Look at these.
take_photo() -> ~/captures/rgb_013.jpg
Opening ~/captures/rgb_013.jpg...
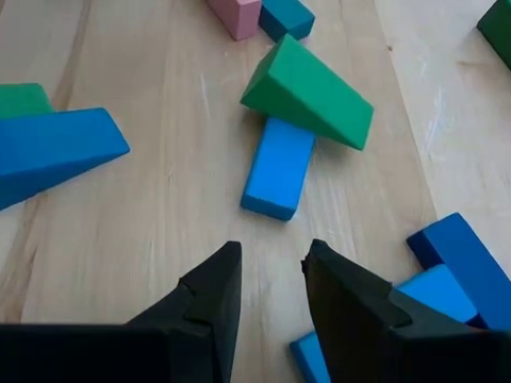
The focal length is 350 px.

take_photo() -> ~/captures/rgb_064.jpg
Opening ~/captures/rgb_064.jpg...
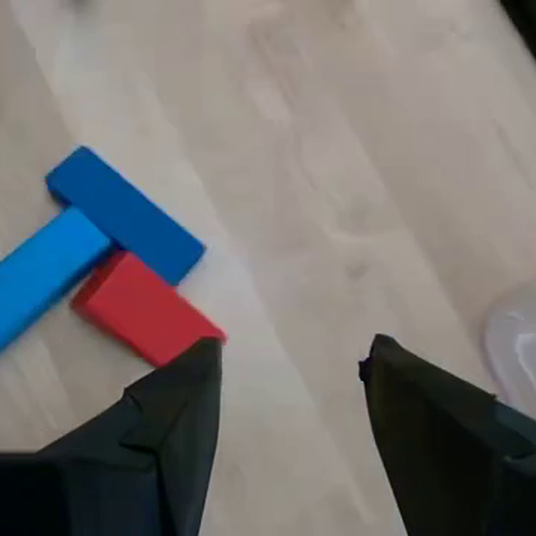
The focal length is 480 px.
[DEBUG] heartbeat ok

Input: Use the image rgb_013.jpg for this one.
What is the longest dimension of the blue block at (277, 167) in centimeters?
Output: 4.6 cm.
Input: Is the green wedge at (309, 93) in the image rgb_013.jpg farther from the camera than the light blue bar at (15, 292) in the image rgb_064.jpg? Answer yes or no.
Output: No.
